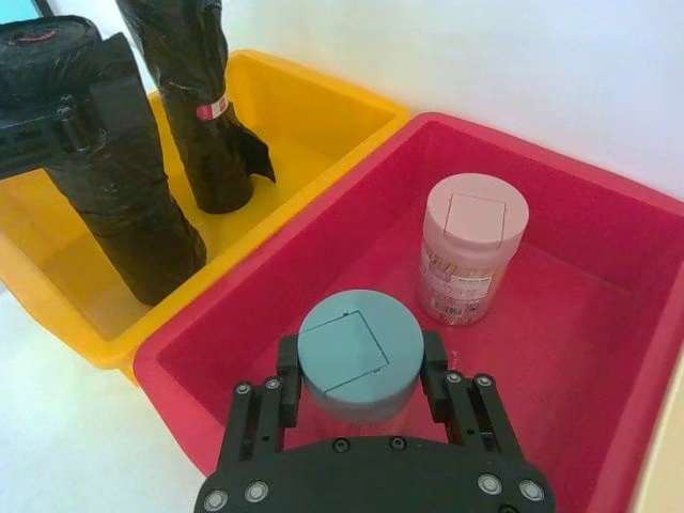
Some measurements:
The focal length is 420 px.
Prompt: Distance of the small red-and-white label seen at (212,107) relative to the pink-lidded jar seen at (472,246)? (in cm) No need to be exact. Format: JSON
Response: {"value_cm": 18}

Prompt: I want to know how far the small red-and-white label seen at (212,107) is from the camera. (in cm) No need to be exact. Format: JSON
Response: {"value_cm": 26}

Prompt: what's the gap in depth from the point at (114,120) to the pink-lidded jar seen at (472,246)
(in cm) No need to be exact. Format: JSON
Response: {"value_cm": 3}

